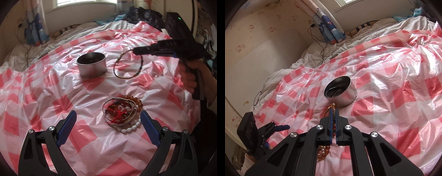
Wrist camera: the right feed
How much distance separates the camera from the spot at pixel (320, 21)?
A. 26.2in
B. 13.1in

A. 26.2in

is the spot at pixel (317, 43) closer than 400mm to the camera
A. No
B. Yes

A. No

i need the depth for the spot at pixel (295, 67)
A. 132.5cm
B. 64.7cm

B. 64.7cm

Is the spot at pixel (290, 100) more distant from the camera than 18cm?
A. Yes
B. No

A. Yes

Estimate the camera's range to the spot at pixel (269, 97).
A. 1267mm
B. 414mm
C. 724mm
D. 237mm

B. 414mm

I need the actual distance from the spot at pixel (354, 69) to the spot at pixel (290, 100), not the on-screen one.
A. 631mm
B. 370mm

B. 370mm

